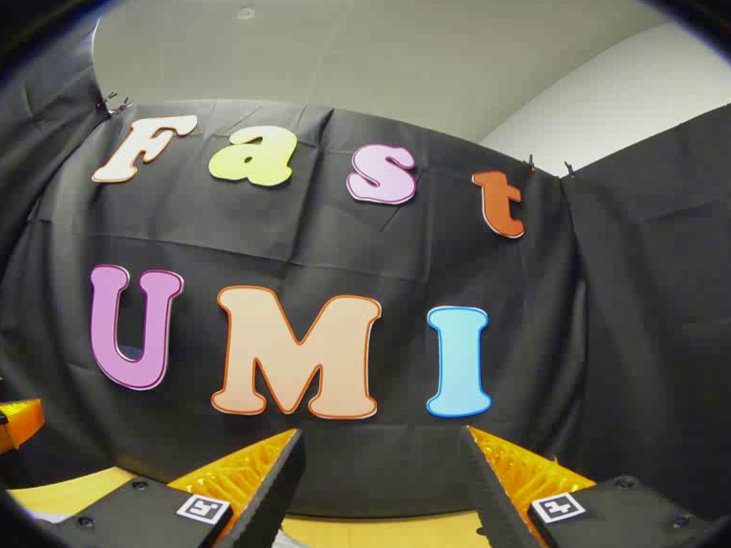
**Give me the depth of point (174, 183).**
I'd estimate 67.3 cm.

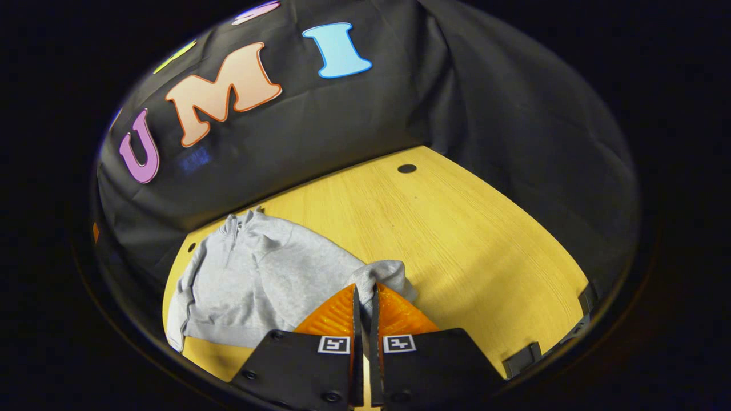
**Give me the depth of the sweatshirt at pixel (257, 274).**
I'd estimate 30.8 cm.

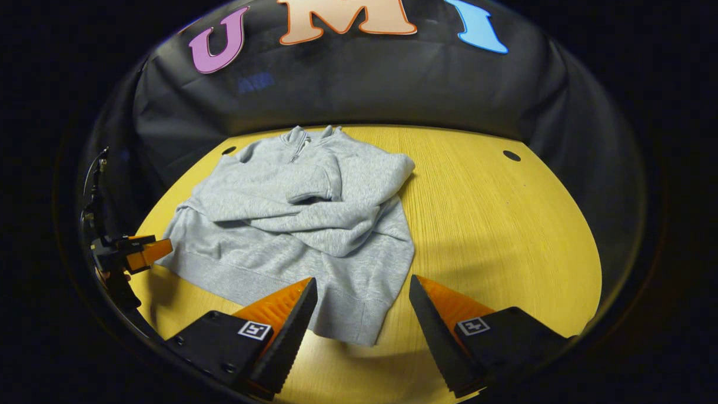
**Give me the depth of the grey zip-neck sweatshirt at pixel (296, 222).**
I'd estimate 22.1 cm.

